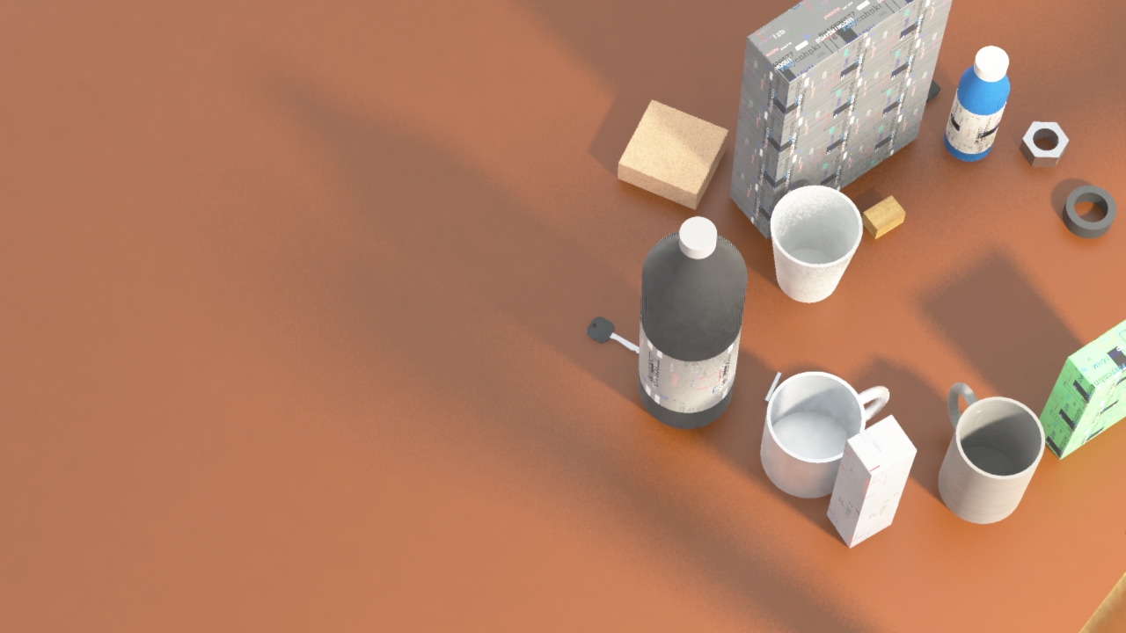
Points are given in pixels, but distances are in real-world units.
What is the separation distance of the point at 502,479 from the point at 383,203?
30.9 cm

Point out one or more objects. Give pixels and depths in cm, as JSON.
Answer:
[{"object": "nut", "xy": [1049, 134], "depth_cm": 215.8}]

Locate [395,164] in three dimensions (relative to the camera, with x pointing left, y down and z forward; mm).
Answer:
(163, -148, 2168)

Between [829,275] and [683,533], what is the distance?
0.887ft

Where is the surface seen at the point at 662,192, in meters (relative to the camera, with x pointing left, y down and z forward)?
(-0.096, -0.120, 2.139)

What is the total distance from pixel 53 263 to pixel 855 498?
799mm

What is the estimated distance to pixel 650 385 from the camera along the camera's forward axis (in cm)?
199.4

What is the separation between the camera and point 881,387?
6.502 ft

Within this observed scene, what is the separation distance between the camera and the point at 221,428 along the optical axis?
6.741 feet

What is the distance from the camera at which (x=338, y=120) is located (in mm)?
2190

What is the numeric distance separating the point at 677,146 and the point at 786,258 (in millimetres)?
189

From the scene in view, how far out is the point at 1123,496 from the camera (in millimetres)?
2012

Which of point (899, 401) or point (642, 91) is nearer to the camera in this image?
point (899, 401)

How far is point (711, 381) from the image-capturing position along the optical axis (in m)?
1.954

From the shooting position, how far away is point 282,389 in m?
2.070

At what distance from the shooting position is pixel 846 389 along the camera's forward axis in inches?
77.47

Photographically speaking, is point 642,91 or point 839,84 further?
point 642,91
